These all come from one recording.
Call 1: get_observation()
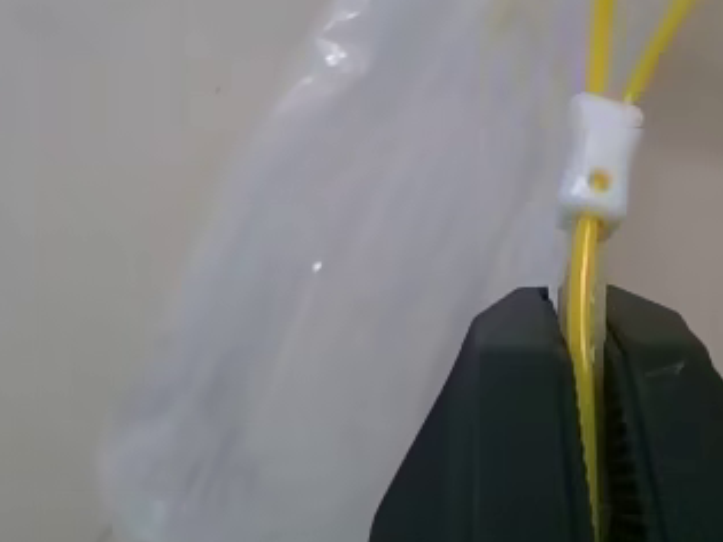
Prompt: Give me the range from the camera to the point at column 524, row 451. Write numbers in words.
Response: Seven centimetres.

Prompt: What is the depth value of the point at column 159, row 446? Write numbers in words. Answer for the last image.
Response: Twenty-one centimetres.

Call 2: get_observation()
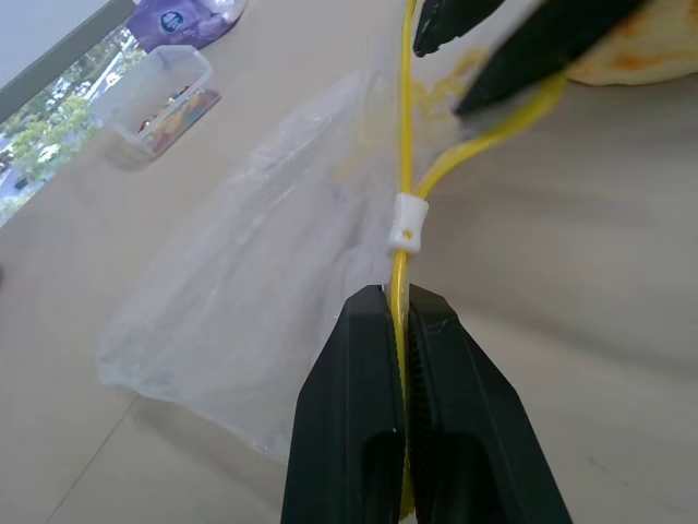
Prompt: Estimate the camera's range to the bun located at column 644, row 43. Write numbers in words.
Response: Seventeen centimetres.

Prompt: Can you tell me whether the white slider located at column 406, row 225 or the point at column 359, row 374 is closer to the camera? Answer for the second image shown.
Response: The point at column 359, row 374.

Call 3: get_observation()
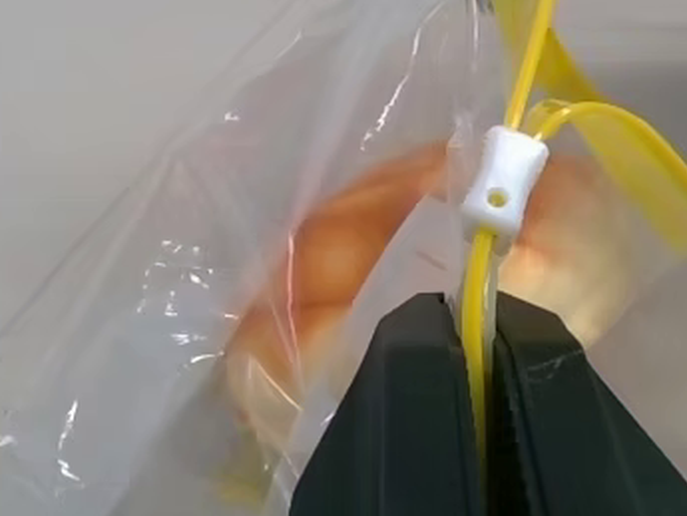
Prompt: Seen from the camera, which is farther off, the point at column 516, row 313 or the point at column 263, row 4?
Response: The point at column 263, row 4.

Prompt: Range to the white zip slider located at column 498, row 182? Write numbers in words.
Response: Nine centimetres.

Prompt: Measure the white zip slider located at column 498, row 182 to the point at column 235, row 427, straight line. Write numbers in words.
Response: Ten centimetres.

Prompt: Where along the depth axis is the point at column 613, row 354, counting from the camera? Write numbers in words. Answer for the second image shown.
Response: Twelve centimetres.

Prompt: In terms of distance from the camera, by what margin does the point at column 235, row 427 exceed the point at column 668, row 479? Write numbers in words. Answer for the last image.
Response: Eleven centimetres.

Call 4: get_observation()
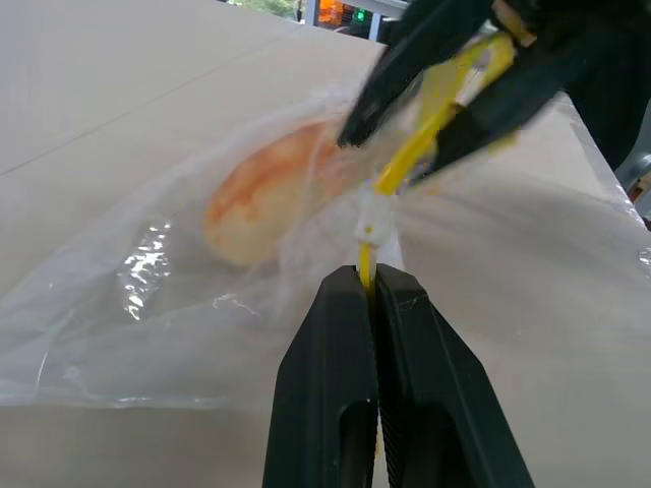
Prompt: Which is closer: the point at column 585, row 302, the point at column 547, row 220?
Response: The point at column 585, row 302.

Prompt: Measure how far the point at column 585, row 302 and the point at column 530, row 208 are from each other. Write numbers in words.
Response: Nine centimetres.

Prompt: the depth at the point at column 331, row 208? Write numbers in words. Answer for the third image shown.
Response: Nineteen centimetres.

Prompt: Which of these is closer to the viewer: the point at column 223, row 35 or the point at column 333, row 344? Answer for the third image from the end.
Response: The point at column 333, row 344.

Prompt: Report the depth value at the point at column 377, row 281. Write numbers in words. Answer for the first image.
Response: Twenty centimetres.

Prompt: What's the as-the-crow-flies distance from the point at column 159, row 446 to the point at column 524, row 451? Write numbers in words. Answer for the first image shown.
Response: Sixteen centimetres.

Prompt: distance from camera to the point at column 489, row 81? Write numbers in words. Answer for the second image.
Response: Eleven centimetres.

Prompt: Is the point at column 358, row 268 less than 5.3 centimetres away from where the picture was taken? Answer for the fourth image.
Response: No.

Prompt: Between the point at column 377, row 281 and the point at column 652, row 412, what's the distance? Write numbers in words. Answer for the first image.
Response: Thirteen centimetres.

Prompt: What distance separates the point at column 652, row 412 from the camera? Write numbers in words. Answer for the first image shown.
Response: Seven centimetres.

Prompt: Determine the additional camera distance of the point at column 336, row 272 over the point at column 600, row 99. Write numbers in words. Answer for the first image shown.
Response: Eleven centimetres.

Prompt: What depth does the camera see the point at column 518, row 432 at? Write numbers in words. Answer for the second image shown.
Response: Six centimetres.

